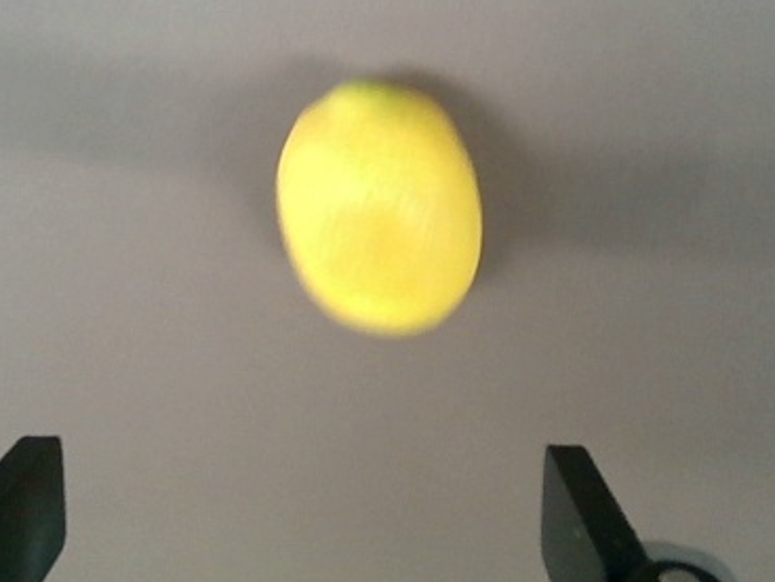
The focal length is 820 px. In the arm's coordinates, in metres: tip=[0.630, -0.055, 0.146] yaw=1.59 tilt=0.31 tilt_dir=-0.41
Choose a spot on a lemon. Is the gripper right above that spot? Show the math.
Lemon: at (378, 205)
Where the gripper would land: (362, 266)
Error right in the picture ≈ 0.005 m
Error up in the picture ≈ 0.020 m
Picture right, in the arm's axes = (cos(yaw), sin(yaw)) = (cos(1.59), sin(1.59)) = (-0.019, 1.000)
Picture up, in the arm's axes = (-sin(yaw), cos(yaw)) = (-1.000, -0.019)
Move = error right × picture right + error up × picture up = 0.005 × (-0.019, 1.000) + 0.020 × (-1.000, -0.019) = (-0.020, 0.005) m
New position = tip + move = (0.630, -0.055) + (-0.020, 0.005) = (0.610, -0.050) m
Distance to move = √((-0.020)² + 0.005²) = 0.021 m
Lined up (within 0.02 m)? 0.021 ≥ 0.02, so no
